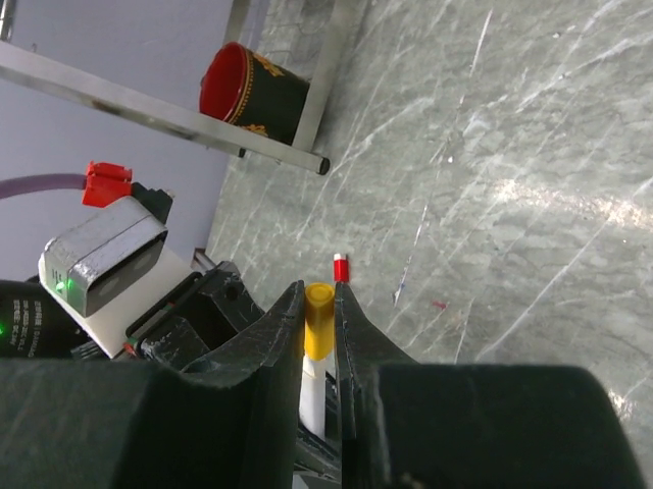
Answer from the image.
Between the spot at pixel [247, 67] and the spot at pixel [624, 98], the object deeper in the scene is the spot at pixel [247, 67].
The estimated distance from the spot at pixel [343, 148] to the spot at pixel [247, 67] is 141 millimeters.
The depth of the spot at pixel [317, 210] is 514 millimeters.
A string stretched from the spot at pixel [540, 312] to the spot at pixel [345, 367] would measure 254 millimeters.
